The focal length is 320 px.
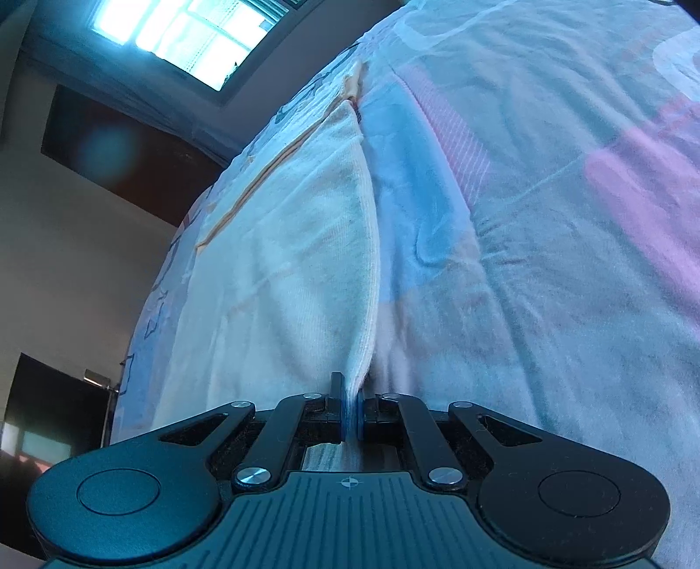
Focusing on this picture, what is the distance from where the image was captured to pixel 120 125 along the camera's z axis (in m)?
1.775

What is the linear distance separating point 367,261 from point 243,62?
7.606 feet

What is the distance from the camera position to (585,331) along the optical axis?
0.307ft

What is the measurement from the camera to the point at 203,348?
1.081ft

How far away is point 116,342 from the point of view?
2007 millimetres

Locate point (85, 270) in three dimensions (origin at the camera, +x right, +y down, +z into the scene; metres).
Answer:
(-2.101, -0.255, 1.974)

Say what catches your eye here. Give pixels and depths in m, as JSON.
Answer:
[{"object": "bedspread", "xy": [547, 218], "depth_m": 0.122}, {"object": "sweater", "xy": [298, 263], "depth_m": 0.250}]

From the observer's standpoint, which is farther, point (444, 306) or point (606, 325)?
point (444, 306)

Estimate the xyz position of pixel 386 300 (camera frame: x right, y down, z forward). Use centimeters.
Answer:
(1.9, -0.1, 16.7)

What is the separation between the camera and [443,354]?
13.5cm

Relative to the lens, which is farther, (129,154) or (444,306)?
(129,154)

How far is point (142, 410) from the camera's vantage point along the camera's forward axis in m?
0.471

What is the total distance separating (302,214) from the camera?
284mm

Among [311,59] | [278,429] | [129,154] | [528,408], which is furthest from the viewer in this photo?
[129,154]

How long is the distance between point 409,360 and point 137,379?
2.162ft

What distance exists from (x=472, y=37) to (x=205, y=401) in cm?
42.1

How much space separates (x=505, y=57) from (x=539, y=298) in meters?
0.205

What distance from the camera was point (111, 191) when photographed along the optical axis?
89.74 inches
